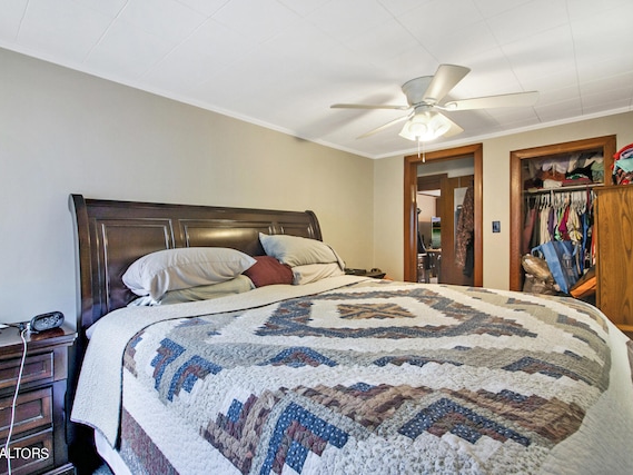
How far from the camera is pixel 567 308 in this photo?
174 cm

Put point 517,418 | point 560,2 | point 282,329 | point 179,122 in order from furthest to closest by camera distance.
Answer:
1. point 179,122
2. point 560,2
3. point 282,329
4. point 517,418

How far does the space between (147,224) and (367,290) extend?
159cm

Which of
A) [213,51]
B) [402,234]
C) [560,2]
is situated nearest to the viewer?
[560,2]

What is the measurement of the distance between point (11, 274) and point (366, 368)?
2057 millimetres

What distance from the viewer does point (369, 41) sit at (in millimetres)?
1873

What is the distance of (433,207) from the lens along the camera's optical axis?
7.00m

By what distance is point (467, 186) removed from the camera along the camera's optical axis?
17.1 feet

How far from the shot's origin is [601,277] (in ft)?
7.09

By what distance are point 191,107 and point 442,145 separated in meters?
2.85

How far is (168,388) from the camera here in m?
1.07

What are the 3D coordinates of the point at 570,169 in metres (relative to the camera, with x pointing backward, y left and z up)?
(-3.75, -2.80, 0.75)

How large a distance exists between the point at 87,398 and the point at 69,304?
0.71 m

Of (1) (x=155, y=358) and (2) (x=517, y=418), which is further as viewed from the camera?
(1) (x=155, y=358)

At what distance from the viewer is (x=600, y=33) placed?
6.08ft

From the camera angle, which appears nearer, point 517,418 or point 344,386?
point 517,418

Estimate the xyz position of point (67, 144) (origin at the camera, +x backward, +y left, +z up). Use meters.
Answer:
(-2.01, 1.56, 0.58)

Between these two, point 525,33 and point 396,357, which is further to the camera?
point 525,33

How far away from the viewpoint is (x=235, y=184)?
292cm

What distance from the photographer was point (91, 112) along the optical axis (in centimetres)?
211

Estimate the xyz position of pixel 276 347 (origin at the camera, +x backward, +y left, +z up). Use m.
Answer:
(-1.11, 0.14, -0.37)

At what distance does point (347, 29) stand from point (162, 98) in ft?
4.92

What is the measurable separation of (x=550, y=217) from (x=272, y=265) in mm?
3183
